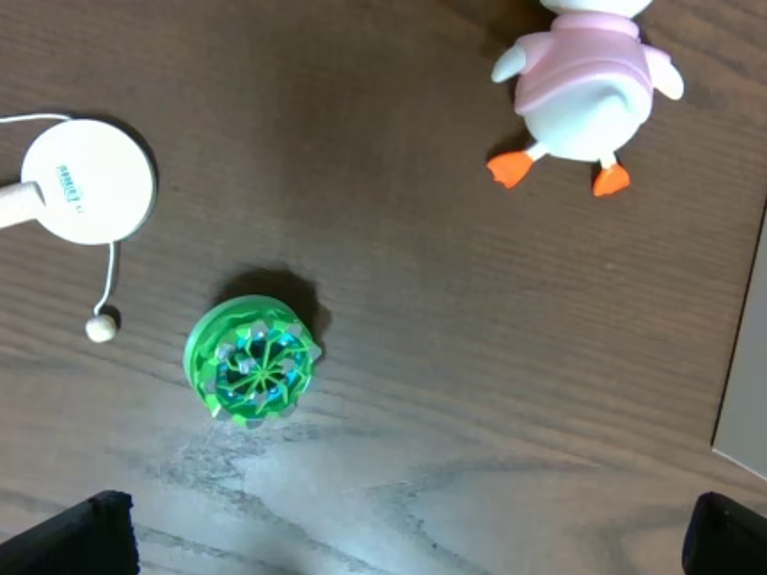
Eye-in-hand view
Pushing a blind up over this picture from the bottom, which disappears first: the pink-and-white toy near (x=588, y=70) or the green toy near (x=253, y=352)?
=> the green toy
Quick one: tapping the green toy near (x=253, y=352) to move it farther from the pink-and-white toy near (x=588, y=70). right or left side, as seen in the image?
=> right
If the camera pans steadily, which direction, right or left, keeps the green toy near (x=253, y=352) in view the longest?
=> left
